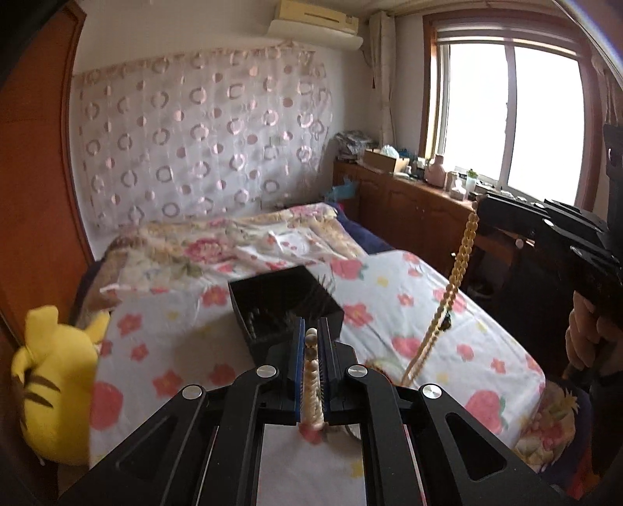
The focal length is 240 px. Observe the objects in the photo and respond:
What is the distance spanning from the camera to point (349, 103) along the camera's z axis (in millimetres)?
1954

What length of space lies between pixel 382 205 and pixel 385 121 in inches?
33.30

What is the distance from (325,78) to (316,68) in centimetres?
13.5

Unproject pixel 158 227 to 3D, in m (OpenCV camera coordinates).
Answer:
(-0.880, -0.213, 1.173)

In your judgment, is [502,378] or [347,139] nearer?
[502,378]

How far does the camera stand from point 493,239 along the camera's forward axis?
105.2cm

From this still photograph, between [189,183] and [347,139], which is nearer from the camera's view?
[189,183]

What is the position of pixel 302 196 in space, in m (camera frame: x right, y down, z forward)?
(-0.084, -0.655, 2.246)

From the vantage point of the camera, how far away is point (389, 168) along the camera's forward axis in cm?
169.1

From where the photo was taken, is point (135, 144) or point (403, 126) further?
point (403, 126)

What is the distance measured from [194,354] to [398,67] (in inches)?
99.48

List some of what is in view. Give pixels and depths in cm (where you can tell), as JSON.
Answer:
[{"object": "white pearl necklace", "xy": [312, 374]}, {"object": "black jewelry box", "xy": [284, 308]}, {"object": "strawberry-print sheet", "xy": [409, 296], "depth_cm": 42.3}, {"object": "yellow plush toy", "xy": [58, 382]}, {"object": "wooden cabinet", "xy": [409, 206], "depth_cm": 156.4}, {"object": "golden bead necklace", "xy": [454, 280]}]

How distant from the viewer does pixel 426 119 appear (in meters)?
1.572

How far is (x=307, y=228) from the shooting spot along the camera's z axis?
1309mm

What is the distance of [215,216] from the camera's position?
1991 mm

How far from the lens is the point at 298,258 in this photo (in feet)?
3.352

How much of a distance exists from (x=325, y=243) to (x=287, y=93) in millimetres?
1493

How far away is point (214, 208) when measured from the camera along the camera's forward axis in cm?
195.0
